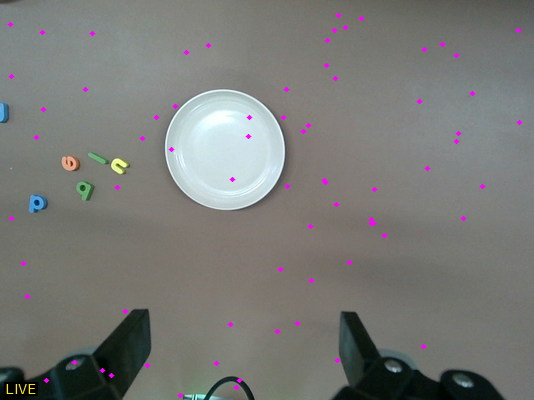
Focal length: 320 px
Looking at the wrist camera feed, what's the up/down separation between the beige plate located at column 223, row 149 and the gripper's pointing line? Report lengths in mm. up: 102 mm
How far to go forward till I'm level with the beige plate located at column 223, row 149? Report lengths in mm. roughly 406 mm
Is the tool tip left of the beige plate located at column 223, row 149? no
